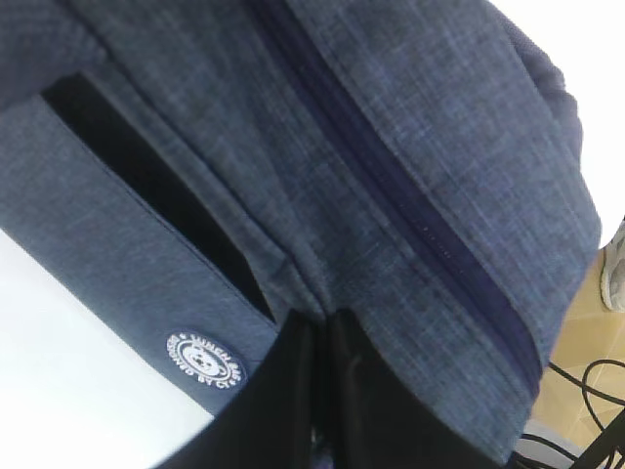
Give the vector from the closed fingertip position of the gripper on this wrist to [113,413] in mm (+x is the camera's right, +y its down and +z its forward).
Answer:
(-99, 59, 115)

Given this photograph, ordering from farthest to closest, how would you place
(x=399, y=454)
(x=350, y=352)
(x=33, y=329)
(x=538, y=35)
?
(x=538, y=35)
(x=33, y=329)
(x=350, y=352)
(x=399, y=454)

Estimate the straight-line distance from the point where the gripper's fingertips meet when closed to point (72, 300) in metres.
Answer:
0.160

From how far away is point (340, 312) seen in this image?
0.115 m

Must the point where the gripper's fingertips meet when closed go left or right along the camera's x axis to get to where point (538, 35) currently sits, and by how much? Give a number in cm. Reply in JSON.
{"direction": "right", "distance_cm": 18.0}

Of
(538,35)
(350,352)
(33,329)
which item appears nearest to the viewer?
(350,352)

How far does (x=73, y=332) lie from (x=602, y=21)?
48.7 centimetres

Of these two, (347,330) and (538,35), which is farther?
(538,35)

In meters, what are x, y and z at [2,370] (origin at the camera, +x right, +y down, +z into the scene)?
(-0.138, 0.068, 0.216)

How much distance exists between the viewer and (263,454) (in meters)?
0.063

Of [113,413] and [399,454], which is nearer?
[399,454]

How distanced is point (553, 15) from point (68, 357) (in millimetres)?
428

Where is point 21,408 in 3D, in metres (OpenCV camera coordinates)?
(-0.131, 0.086, 0.218)

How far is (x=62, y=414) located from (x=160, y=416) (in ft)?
0.146

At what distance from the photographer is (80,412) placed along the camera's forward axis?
8.98 inches

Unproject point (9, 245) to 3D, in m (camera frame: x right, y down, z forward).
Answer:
(-0.138, 0.012, 0.220)

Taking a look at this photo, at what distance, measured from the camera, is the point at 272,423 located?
0.071 metres

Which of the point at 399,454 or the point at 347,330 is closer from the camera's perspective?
the point at 399,454

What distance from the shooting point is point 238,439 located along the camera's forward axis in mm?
67

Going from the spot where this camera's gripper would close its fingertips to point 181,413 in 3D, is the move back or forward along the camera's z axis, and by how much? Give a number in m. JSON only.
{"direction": "forward", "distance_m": 0.129}

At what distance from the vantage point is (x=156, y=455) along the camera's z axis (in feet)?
0.794

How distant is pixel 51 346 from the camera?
0.225m

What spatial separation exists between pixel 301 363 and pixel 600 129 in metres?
0.433

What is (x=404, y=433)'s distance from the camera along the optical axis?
69mm

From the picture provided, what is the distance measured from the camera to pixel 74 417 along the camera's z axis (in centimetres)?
22.7

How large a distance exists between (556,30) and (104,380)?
0.418 meters

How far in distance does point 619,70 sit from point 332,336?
0.472 metres
